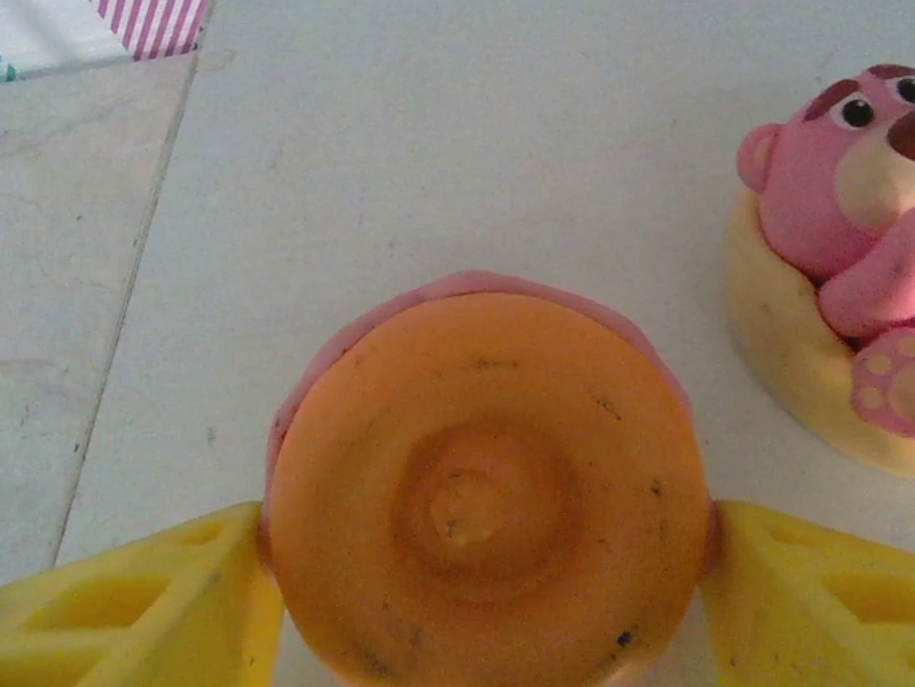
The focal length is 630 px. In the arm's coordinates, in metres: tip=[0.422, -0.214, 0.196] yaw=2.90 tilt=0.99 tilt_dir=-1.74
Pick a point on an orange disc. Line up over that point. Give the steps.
Orange disc: pixel (486, 518)
Going straight down, the gripper lands at: (493, 542)
Error right in the picture ≈ 0.001 m
Error up in the picture ≈ -0.001 m
Picture right, in the arm's axes = (cos(yaw), sin(yaw)) = (cos(2.90), sin(2.90)) = (-0.971, 0.239)
Picture up, in the arm's axes = (-sin(yaw), cos(yaw)) = (-0.239, -0.971)
Move = error right · picture right + error up · picture up = 0.001 · (-0.971, 0.239) + (-0.001) · (-0.239, -0.971) = (-0.001, 0.001) m
Goal = tip + move = (0.422, -0.214) + (-0.001, 0.001) = (0.421, -0.213) m
Length of the move = √((-0.001)² + 0.001²) = 0.001 m
Lined up to begin with (within 0.02 m)? 0.001 < 0.02, so yes
